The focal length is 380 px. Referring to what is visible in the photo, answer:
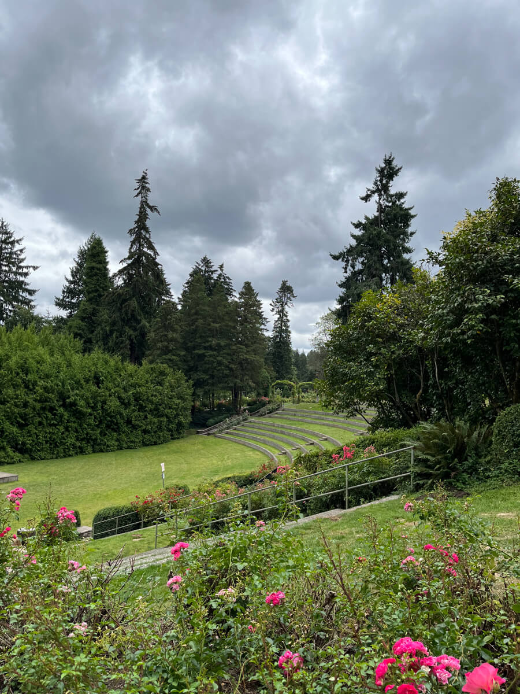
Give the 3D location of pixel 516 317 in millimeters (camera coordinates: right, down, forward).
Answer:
(4754, -541, 7016)

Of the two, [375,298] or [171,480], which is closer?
[375,298]

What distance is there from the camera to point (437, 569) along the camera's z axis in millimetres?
2260

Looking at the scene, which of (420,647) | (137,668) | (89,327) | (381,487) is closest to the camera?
(420,647)

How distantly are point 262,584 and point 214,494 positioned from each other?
5.09 feet

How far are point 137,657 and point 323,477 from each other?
663cm

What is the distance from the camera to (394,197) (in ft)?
81.9

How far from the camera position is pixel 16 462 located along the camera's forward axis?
18422 mm

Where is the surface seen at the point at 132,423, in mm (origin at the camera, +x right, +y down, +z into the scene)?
(-7927, 4764, 23531)

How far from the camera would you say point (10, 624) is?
87.8 inches

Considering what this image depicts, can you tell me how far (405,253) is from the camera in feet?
80.2

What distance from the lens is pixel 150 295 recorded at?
32281 millimetres

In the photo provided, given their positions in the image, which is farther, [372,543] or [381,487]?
[381,487]

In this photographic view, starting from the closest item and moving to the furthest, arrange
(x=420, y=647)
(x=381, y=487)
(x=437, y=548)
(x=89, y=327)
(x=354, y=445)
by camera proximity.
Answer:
(x=420, y=647)
(x=437, y=548)
(x=381, y=487)
(x=354, y=445)
(x=89, y=327)

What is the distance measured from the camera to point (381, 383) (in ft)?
33.2

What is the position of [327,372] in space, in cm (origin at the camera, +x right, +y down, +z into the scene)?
(213, 81, 1186)

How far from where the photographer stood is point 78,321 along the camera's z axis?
106 ft

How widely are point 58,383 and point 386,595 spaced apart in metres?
21.4

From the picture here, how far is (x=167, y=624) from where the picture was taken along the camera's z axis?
92.4 inches

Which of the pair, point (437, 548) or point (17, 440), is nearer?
point (437, 548)

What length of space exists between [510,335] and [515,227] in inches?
96.6

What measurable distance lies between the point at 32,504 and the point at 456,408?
13.8 m

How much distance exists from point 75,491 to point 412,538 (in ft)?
50.0
